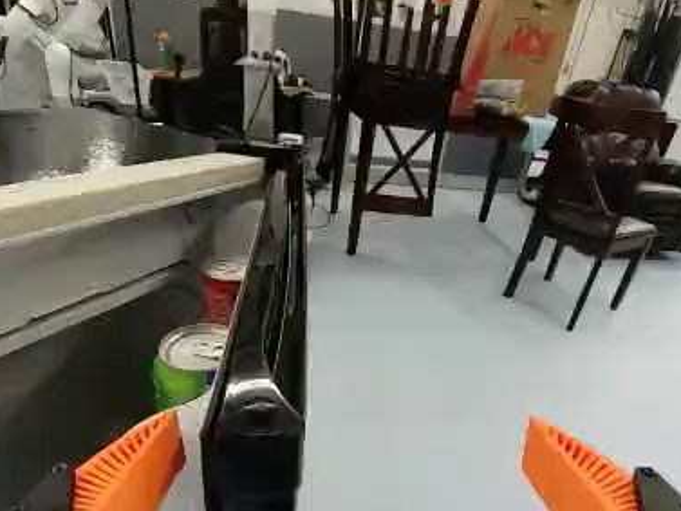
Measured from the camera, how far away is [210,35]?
8.497 feet

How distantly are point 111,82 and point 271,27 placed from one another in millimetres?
1020

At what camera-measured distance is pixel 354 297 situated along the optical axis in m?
1.981

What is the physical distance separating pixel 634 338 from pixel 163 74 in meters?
2.851

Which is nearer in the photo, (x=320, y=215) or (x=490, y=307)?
(x=490, y=307)

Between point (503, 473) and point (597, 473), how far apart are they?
3.822 ft

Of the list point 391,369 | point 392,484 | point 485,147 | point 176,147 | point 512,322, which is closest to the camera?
point 176,147

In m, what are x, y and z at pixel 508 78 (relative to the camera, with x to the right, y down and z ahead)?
(0.935, -0.960, 2.528)

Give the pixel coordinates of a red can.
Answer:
(224,289)

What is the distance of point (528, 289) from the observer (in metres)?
2.250

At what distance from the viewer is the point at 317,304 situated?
187.6cm

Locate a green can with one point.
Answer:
[192, 363]

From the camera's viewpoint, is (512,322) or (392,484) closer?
(392,484)

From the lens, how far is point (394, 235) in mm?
2807

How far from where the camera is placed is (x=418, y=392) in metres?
1.387

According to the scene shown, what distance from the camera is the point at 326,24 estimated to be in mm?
3832

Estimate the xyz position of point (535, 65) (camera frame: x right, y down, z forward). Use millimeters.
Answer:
(1082, -1028, 2525)

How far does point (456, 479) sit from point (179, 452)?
1.105 meters

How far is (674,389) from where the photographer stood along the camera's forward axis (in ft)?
5.056
